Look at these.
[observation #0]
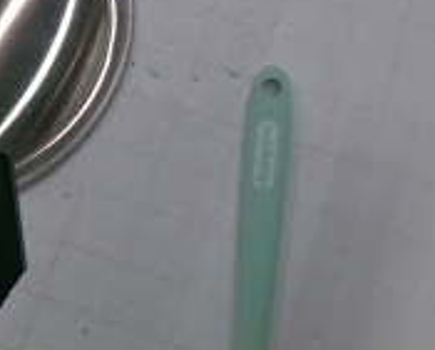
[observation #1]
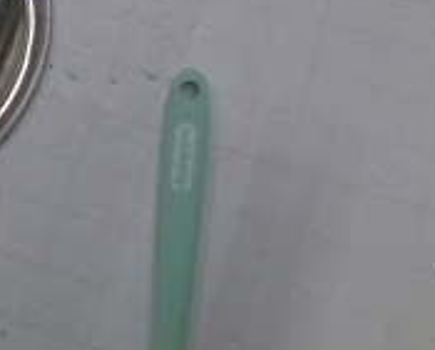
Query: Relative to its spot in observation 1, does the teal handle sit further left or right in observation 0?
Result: right
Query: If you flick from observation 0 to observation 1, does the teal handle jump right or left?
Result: left
